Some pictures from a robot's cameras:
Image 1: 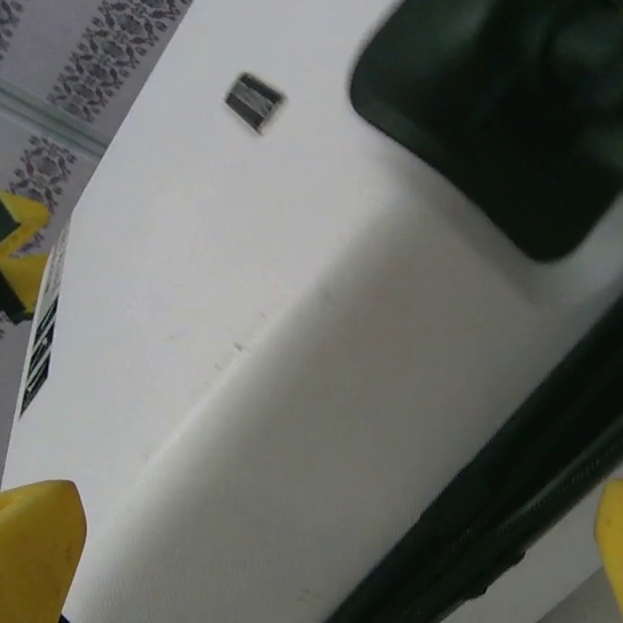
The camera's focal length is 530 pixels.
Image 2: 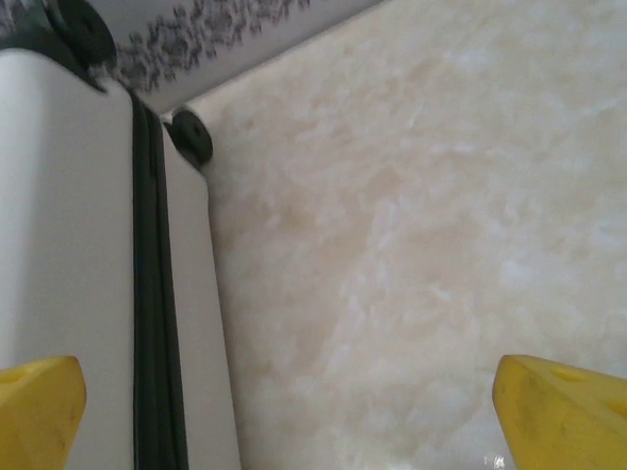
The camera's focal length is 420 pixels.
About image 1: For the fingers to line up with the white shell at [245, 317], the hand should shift 24 mm left.
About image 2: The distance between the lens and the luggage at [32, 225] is 210 mm.
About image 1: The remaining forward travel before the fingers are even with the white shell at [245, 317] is 51 mm.
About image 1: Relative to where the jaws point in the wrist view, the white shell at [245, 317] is 12 mm up.
